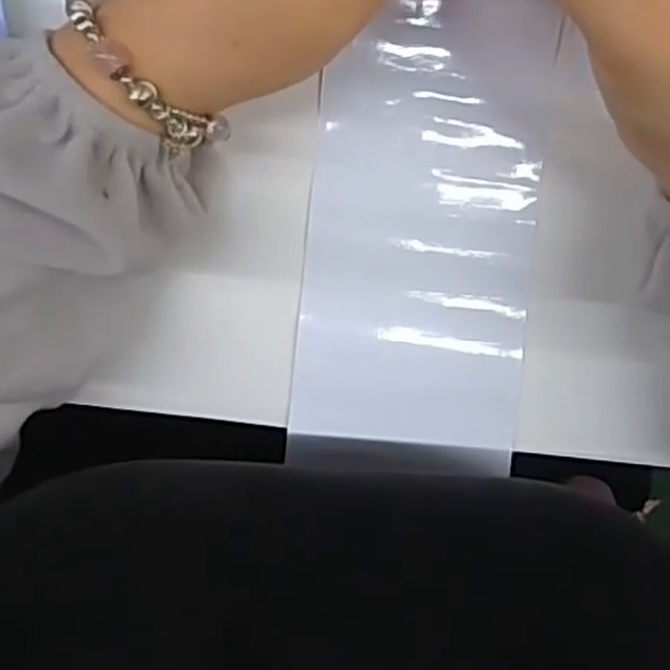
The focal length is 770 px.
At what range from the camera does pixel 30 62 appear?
0.717ft

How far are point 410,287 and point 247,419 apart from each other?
78mm

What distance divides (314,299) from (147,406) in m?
0.073

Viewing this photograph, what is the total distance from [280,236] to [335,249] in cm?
2.1

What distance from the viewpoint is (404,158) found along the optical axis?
0.924 feet

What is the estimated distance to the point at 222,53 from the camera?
0.692ft

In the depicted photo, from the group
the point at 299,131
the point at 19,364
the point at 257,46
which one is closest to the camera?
the point at 257,46

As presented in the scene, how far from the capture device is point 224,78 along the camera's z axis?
0.218 meters

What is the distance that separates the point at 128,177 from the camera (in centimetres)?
22.3

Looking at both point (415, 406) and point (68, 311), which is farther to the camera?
point (415, 406)

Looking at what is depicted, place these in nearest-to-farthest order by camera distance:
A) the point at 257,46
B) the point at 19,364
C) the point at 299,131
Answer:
the point at 257,46
the point at 19,364
the point at 299,131

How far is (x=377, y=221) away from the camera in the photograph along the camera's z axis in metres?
0.287

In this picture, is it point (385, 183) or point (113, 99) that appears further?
point (385, 183)

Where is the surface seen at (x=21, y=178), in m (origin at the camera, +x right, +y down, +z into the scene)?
(-0.083, -0.042, 0.209)

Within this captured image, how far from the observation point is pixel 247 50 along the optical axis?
0.694ft

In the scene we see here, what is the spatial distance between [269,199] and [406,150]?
0.054 meters

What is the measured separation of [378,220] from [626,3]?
0.415 ft

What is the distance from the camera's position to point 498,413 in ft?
0.986

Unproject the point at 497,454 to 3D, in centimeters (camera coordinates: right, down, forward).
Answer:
(6.3, 4.5, 30.2)

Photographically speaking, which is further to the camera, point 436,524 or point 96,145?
point 436,524

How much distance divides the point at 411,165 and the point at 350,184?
0.024 metres

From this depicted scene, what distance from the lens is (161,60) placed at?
0.699ft

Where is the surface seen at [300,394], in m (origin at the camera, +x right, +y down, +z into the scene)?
(-0.012, 0.021, 0.296)
